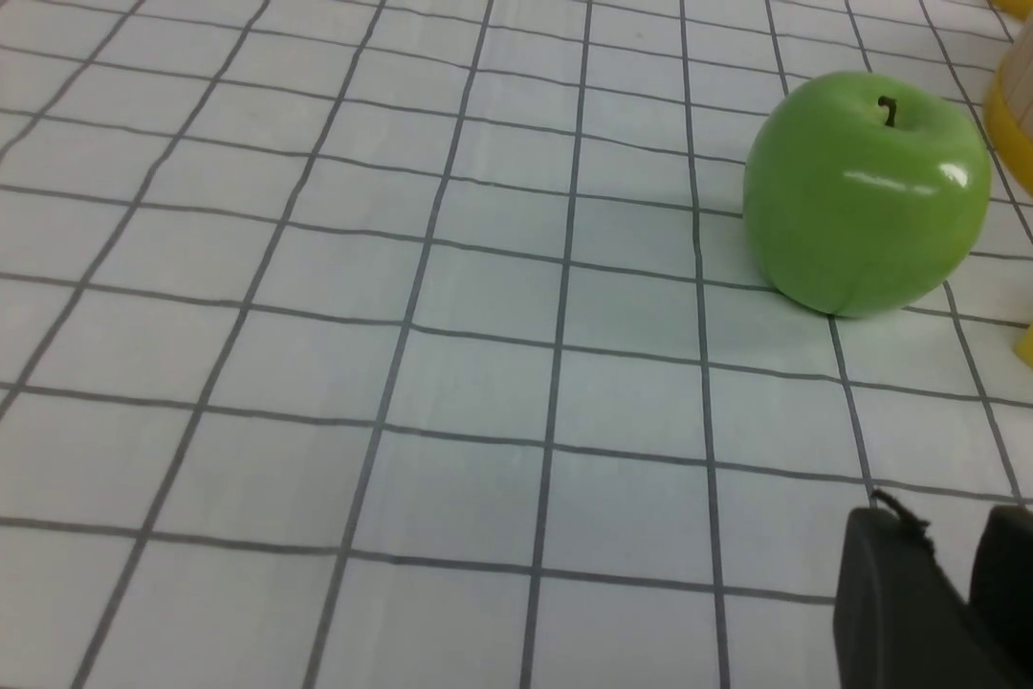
1. Range to the green apple?
26.2cm
2. What width must the gripper clear to close on the green apple?
7.7cm
